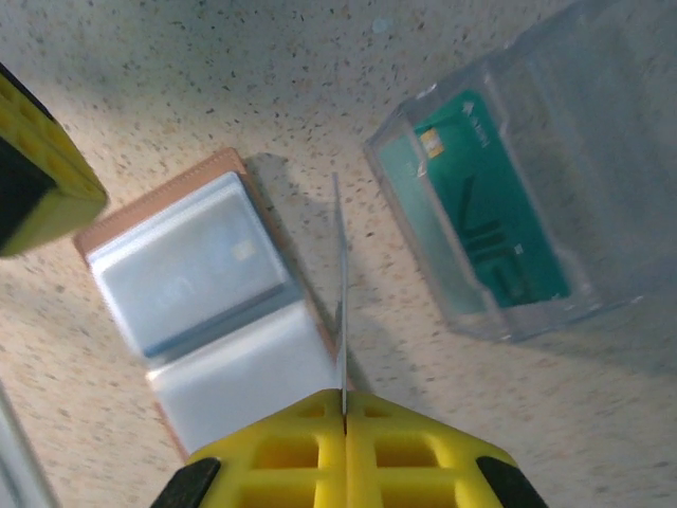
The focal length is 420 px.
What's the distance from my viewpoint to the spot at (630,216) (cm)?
19.2
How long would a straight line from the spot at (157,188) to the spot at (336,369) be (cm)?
13.3
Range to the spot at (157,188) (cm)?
21.9
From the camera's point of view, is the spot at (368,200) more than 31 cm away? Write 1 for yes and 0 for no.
0
